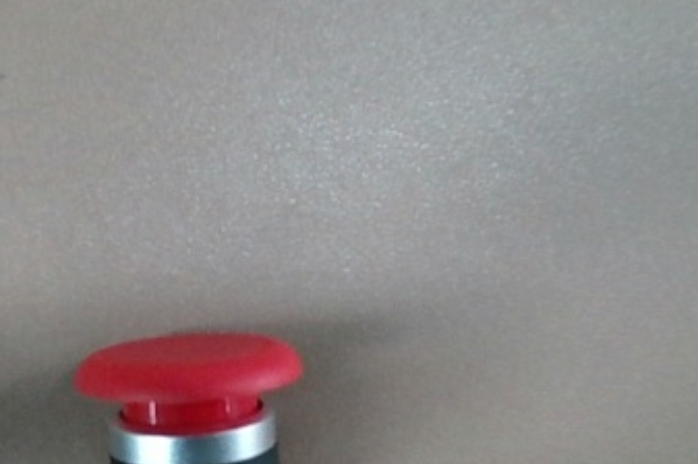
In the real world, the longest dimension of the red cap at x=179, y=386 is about 3.6 cm.
